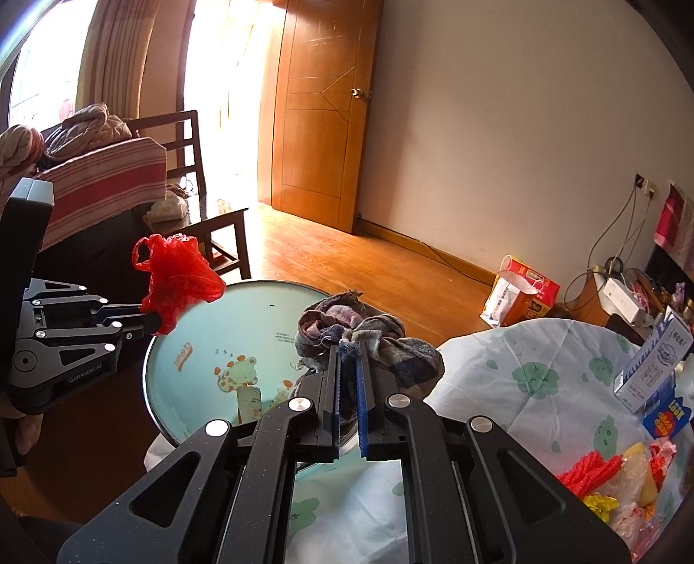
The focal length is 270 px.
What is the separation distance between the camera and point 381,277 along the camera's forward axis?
1.46m

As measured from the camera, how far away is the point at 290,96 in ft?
5.15

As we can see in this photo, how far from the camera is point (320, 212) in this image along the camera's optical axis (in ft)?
6.30

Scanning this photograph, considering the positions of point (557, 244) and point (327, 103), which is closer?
point (557, 244)

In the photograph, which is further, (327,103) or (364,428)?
(327,103)

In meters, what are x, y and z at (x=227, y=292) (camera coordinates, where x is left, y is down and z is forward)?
(0.134, 0.009, 0.292)

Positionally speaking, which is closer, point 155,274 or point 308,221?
point 155,274

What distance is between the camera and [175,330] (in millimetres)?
240

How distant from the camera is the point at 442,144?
52.87 inches

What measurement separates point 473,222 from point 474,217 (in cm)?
3.5

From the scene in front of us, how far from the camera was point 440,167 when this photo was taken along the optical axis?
1416mm

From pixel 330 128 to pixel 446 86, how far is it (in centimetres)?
80.0

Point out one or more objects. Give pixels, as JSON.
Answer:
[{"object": "milk carton", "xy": [654, 364]}]

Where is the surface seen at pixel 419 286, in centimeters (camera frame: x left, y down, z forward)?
(-41.5, 1.3, 142.4)

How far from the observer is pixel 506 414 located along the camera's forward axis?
17.1cm

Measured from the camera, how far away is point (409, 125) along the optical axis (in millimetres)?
1389

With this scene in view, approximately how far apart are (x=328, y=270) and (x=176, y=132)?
1.28 meters

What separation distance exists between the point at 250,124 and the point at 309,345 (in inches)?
129.11
